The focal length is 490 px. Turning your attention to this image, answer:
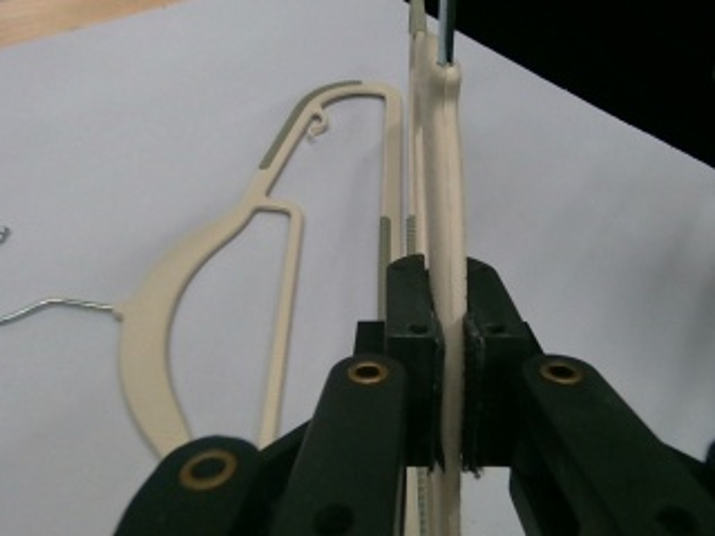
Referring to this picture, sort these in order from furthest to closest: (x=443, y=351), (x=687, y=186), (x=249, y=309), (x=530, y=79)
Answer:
(x=530, y=79) → (x=687, y=186) → (x=249, y=309) → (x=443, y=351)

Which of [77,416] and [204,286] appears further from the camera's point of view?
[204,286]

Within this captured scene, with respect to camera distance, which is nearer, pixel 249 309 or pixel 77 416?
pixel 77 416

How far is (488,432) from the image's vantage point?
3.19 inches

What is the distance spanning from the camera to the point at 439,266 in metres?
0.089

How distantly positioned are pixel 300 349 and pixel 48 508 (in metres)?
0.105

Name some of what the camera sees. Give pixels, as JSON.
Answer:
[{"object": "beige plastic hanger", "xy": [445, 168]}]

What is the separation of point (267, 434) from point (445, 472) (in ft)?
0.402

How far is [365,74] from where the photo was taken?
0.368m

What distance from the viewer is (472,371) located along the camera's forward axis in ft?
0.267

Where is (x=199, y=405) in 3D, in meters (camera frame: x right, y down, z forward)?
(-0.063, 0.056, 0.200)

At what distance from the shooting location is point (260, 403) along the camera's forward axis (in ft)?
0.668

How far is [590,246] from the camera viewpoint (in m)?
0.288

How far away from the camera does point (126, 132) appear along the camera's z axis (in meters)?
0.292

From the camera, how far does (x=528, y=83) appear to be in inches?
15.62

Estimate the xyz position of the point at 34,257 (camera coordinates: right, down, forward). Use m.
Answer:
(-0.149, -0.005, 0.232)

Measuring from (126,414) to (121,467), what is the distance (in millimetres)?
20

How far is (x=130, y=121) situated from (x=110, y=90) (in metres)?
0.034
